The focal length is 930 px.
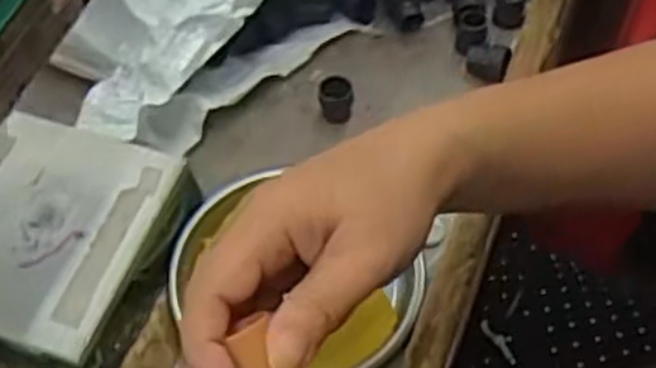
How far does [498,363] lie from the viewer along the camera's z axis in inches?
22.20

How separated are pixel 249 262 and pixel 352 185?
0.05m

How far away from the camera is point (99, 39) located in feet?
1.85

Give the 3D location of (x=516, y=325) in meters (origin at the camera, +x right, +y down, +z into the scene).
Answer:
(0.114, 0.085, 0.568)

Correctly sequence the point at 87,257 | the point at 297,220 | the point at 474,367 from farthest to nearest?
the point at 474,367 → the point at 87,257 → the point at 297,220

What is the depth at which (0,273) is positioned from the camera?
0.46 metres

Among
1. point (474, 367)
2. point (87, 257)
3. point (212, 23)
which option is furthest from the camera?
point (474, 367)

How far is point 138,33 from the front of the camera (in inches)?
21.79

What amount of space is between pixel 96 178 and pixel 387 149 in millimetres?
193

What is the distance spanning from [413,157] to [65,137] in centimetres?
22.8

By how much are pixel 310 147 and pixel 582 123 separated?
0.20 metres

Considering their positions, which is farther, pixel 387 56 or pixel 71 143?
pixel 387 56

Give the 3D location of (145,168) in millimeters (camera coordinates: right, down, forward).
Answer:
(-96, -8, 491)

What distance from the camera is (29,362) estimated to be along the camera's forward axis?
46.4cm

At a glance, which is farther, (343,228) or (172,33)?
(172,33)

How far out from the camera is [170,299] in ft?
1.61

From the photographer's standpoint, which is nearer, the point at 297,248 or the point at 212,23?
the point at 297,248

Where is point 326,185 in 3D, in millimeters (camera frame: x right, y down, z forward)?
(0, 0, 350)

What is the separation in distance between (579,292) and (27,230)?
0.33 m

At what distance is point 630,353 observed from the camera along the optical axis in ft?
1.79

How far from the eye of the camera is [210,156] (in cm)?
54.3

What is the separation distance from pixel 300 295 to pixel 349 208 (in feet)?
0.12

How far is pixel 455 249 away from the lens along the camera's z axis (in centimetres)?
47.5
